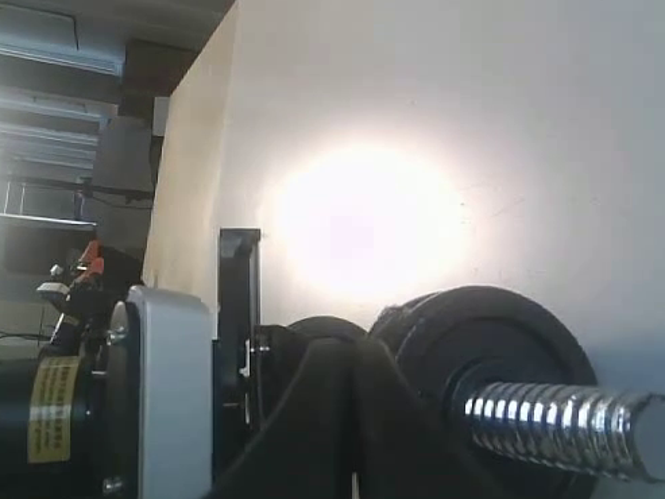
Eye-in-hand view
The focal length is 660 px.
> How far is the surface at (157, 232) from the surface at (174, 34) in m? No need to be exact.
1.15 m
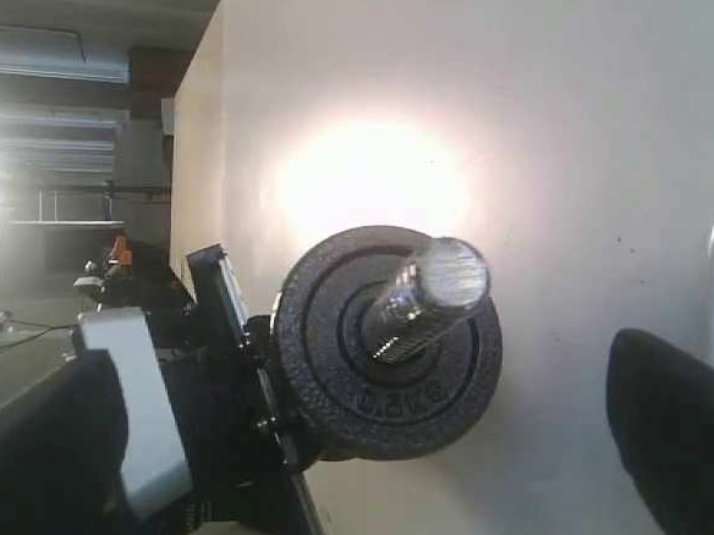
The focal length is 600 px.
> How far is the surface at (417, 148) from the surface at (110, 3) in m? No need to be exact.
2.16 m
